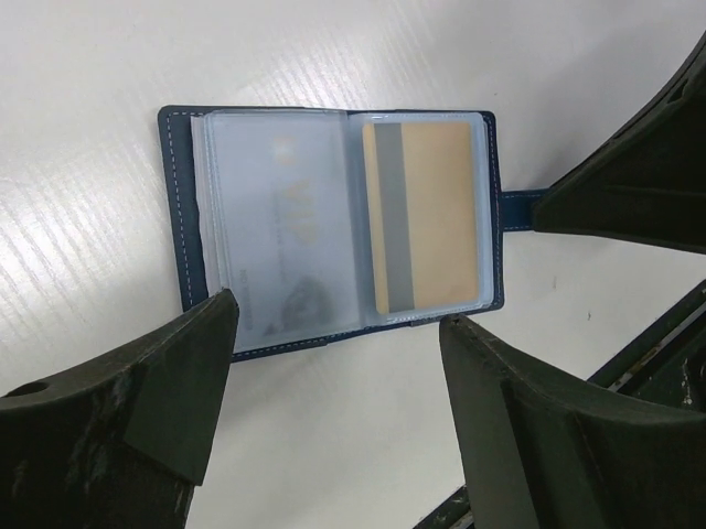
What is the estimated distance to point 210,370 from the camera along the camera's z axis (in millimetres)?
137

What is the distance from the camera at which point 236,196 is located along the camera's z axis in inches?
6.81

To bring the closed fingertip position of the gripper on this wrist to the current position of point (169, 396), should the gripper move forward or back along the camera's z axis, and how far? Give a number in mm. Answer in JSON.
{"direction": "back", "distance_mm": 45}

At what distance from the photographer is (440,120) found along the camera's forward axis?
0.203 m

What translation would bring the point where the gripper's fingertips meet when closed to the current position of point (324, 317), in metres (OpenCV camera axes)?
(-0.007, 0.002, 0.041)

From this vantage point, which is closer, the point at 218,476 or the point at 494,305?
the point at 218,476

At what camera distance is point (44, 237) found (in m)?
0.158

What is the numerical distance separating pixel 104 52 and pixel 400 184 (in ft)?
0.422

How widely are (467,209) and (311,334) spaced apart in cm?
9.7

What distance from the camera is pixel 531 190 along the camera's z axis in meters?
0.237

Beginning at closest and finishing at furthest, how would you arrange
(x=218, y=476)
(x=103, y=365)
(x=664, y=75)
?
1. (x=103, y=365)
2. (x=218, y=476)
3. (x=664, y=75)

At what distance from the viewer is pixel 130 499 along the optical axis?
8.7 centimetres

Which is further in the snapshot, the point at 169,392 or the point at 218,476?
the point at 218,476

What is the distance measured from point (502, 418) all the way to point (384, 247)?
11.5cm

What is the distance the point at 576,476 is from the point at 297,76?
179 mm

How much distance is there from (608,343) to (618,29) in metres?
0.191

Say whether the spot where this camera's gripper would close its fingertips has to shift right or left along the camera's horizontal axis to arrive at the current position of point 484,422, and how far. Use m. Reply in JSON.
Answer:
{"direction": "right", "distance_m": 0.038}

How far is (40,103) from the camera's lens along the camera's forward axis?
6.09 inches

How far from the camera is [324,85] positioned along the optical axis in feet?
0.630

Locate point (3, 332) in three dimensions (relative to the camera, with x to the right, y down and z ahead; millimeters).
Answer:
(-128, 23, 156)

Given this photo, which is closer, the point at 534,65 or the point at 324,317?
the point at 324,317

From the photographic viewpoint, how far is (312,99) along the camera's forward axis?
0.191 metres

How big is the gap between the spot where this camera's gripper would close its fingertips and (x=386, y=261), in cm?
5.8

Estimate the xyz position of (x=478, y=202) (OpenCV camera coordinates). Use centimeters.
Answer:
(6.1, -3.4, 21.4)

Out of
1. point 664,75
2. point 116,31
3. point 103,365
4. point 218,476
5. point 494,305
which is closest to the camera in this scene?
point 103,365

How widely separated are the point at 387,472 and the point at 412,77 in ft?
0.645

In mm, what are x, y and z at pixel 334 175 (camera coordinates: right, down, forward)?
(-9, -41, 186)
